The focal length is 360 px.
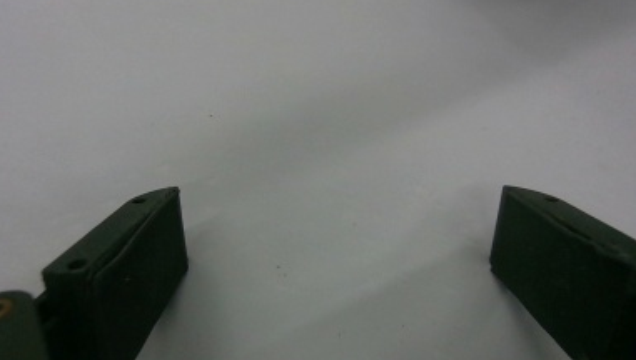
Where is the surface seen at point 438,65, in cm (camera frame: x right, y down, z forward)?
(4.6, -4.4, 13.8)

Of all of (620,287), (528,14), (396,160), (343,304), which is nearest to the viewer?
(620,287)

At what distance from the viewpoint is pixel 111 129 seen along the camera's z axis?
119mm

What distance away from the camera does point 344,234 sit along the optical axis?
10.4 centimetres

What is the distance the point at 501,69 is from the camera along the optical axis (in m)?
0.138

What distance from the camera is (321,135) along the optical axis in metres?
0.121

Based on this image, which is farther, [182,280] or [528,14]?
[528,14]

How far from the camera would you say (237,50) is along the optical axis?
0.138 m

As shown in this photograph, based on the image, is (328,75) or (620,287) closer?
(620,287)

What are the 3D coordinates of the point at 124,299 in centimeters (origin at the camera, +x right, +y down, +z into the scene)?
(-3.4, 2.1, 6.3)

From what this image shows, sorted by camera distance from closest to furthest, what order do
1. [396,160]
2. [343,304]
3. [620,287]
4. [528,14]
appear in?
[620,287] → [343,304] → [396,160] → [528,14]

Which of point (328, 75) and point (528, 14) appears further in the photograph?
point (528, 14)

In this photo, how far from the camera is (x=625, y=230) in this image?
0.355 feet

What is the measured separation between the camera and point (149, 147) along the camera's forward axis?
0.116 m

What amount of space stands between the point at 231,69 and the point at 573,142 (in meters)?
0.122

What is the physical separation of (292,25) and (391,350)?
122 millimetres

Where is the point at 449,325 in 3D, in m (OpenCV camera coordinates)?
(0.034, 0.038, 0.094)

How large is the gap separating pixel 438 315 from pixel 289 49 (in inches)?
4.17

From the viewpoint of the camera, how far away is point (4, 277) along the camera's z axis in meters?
0.095

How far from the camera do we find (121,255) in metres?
0.062

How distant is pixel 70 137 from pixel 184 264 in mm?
62

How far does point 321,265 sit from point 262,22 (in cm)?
10.2

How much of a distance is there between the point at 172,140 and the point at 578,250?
0.363ft
